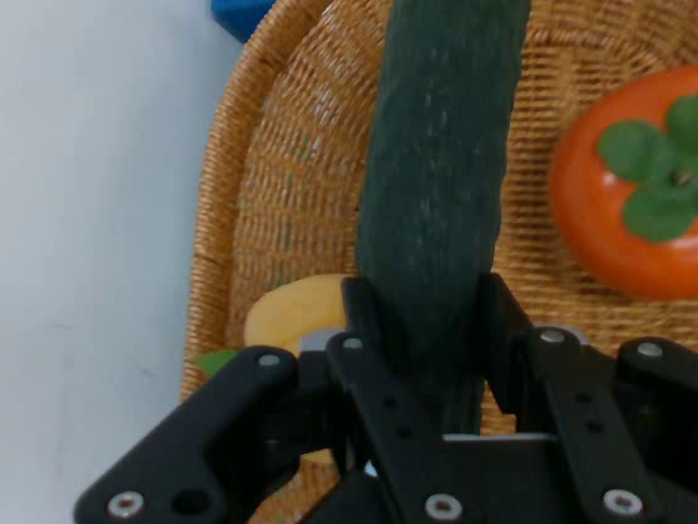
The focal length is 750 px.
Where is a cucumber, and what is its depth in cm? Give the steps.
Pixel: (444, 149)
Opposite edges: (367, 169), (501, 186)
Size in pixels = sqrt((501 - 367)^2 + (186 - 169)^2) = 135 px
True size ≈ 3.3 cm
Depth = focal length * true size / size in pixels = 750 * 3.3 / 135 = 18.3 cm
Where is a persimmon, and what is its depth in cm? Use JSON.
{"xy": [630, 198], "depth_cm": 25.2}
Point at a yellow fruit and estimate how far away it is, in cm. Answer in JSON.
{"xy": [296, 314], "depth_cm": 29.3}
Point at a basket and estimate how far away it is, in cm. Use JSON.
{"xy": [277, 186], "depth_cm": 34.7}
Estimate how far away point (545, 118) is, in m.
0.332
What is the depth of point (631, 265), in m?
0.255
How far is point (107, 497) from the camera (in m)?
0.105
